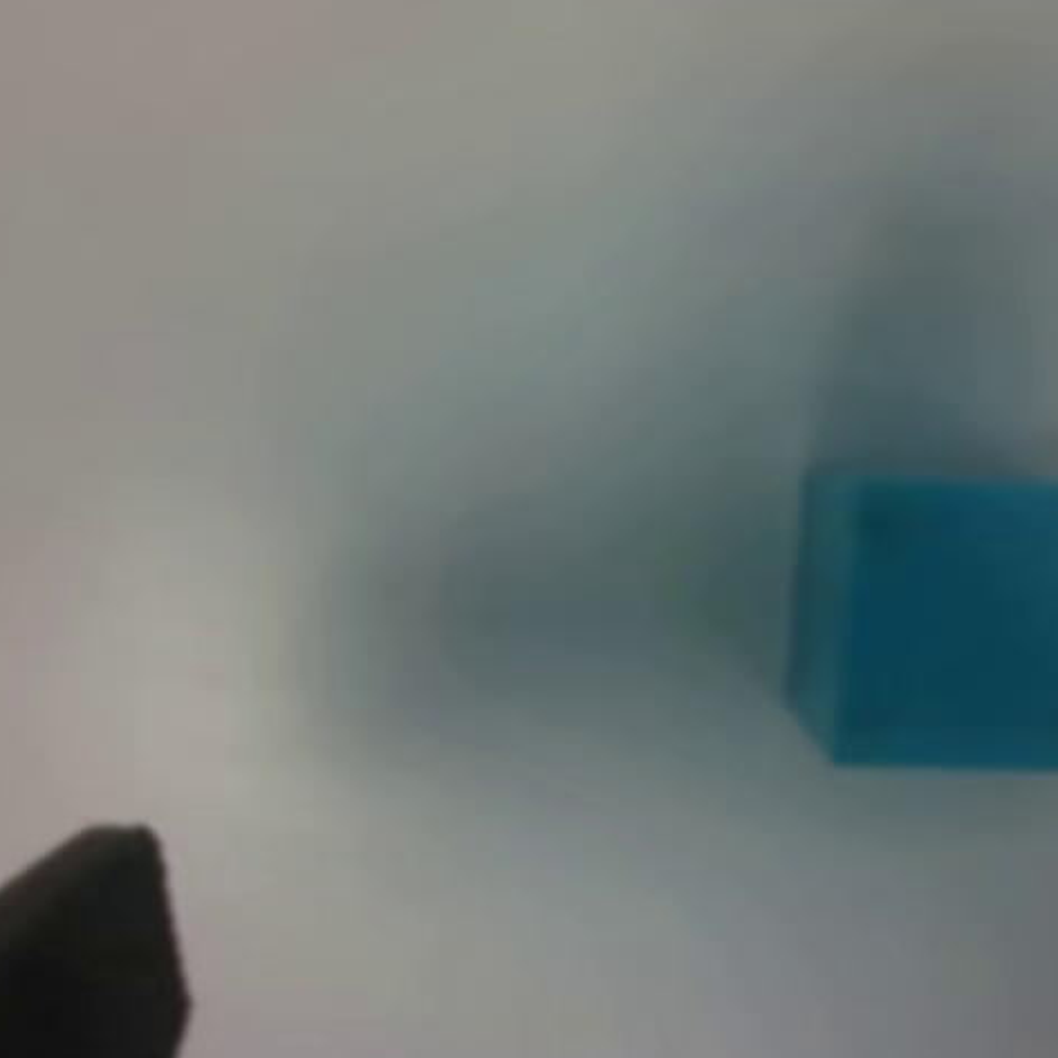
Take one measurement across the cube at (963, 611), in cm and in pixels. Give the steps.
Actual size ≈ 3.9 cm
Endpoints: (953, 768), (973, 479)
Size in the image = √((973 - 953)² + (768 - 479)²) = 290 px
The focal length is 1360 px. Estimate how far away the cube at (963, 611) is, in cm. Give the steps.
Distance = focal length · actual size / size in the image = 1360 · 3.9 / 290 = 18.3 cm
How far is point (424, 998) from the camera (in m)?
0.219
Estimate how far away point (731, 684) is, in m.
0.220
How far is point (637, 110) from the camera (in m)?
0.214
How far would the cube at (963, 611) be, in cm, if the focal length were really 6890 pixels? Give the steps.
Distance = focal length · actual size / size in the image = 6890 · 3.9 / 290 = 92.7 cm
